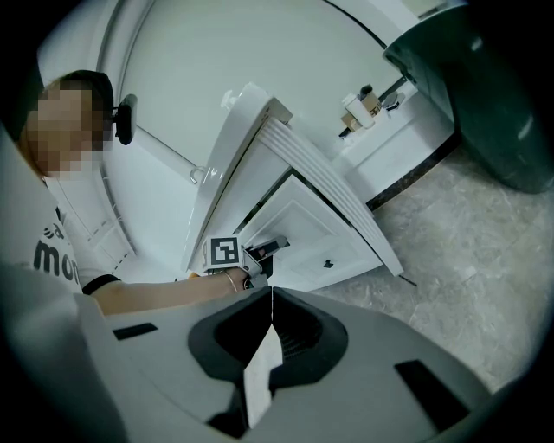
Query: Is it more than 0.2 m from the camera to the small dark knob at 328,264? True or false?
Result: True.
Query: Is point 294,247 more distant from the camera than 0.5 m? True or false?
Result: False.
Query: What is the distance between the camera and point 175,201?
Result: Close to 1.043 m.
Query: Could you figure out which of point 318,269 and point 370,182 is farther away?
Result: That's point 370,182.
Query: Does point 226,254 fall at a range of less than 0.14 m from the camera? True or false?
Result: False.
Query: Looking at this photo, is point 315,300 or point 396,216 farther from where the picture was taken?
Result: Point 396,216 is the farther one.
